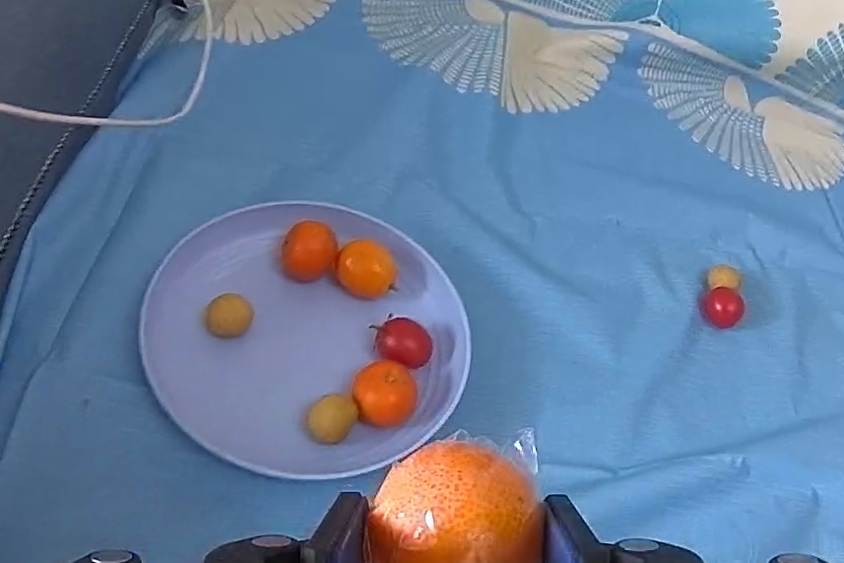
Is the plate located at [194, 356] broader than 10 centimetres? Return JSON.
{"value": true}
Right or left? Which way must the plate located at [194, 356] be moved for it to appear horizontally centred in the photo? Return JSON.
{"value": "right"}
